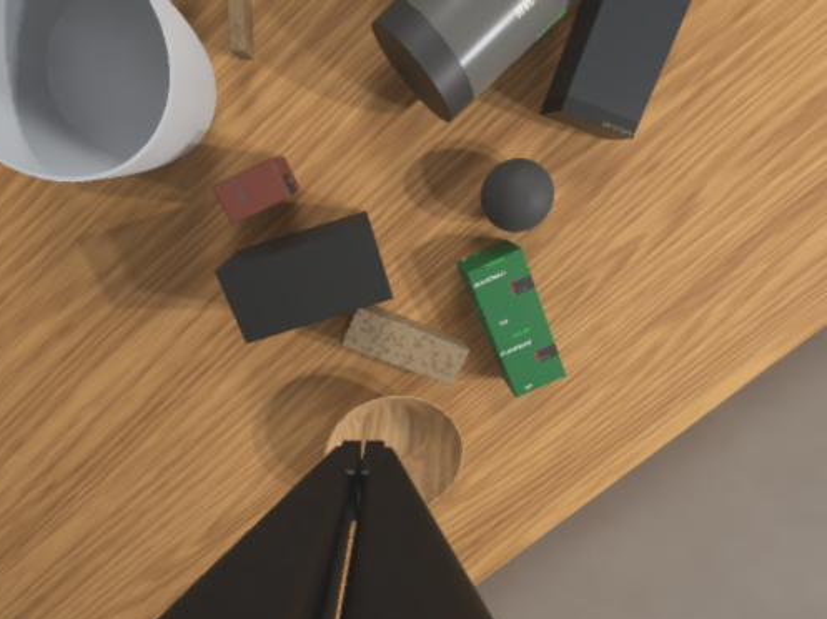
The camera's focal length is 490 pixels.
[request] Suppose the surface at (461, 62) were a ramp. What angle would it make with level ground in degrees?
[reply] 23
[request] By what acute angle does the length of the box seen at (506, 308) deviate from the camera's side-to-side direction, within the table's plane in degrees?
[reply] 67
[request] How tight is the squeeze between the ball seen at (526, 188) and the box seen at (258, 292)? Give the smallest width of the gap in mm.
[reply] 66
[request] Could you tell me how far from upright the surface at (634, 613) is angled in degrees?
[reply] 0
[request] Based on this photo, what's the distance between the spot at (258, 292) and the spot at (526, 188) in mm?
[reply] 155
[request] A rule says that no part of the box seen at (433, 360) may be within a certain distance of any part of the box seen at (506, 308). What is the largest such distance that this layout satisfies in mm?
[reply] 15
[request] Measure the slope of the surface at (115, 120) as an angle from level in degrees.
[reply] 0
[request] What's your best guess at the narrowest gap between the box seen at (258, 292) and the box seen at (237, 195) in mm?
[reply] 20
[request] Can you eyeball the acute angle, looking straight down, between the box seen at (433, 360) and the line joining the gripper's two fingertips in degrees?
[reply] 24
